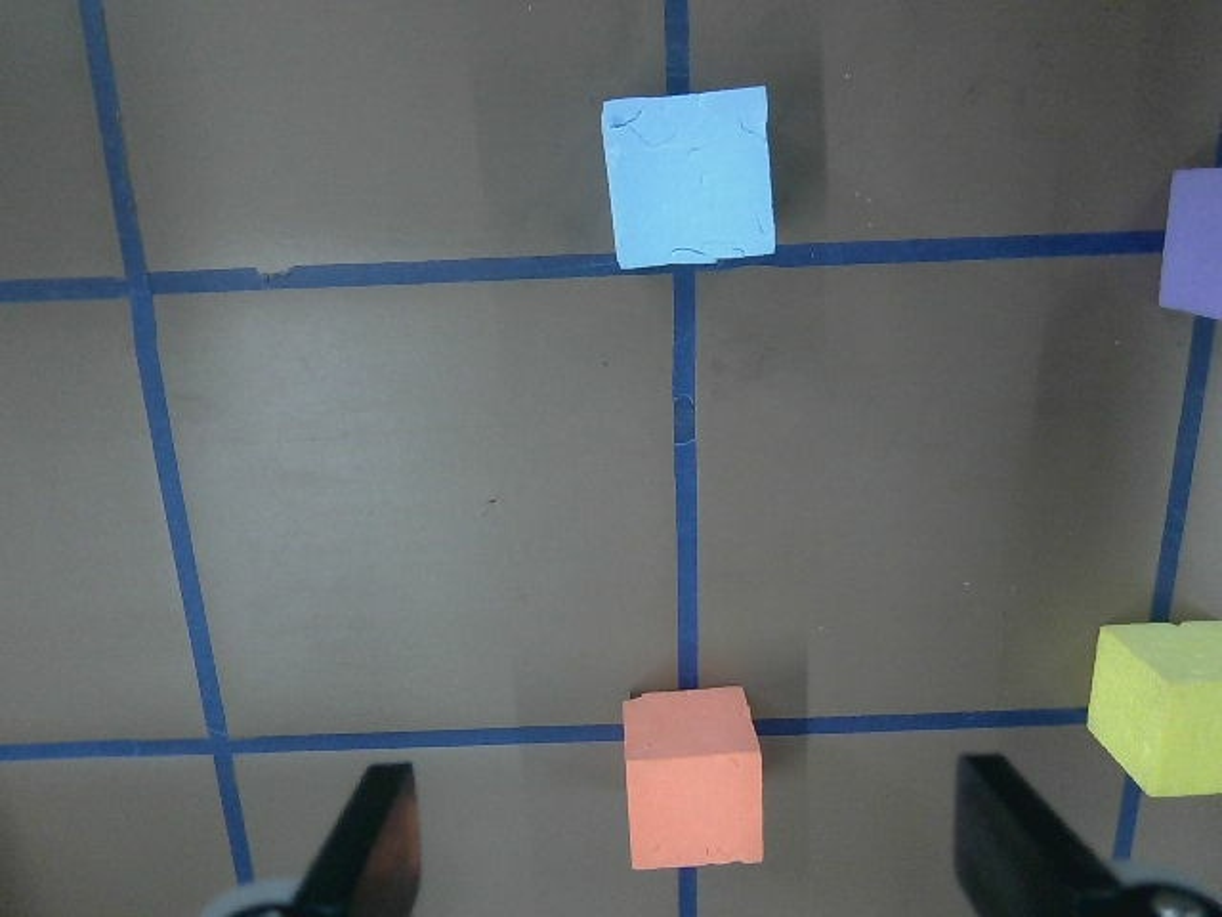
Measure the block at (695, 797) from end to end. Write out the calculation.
Actual size ~ 7.8 cm
Edge pixels: (689, 691), (699, 863)
Apparent size = sqrt((699 - 689)**2 + (863 - 691)**2) = 172 px
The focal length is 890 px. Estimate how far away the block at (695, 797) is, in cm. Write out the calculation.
Distance from the camera = focal length * actual size / apparent size = 890 * 7.8 / 172 = 40.4 cm
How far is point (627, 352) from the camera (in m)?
0.405
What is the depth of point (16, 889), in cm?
49.2
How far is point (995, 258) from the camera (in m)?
0.393
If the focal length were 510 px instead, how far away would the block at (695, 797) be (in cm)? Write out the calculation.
Distance from the camera = focal length * actual size / apparent size = 510 * 7.8 / 172 = 23.1 cm
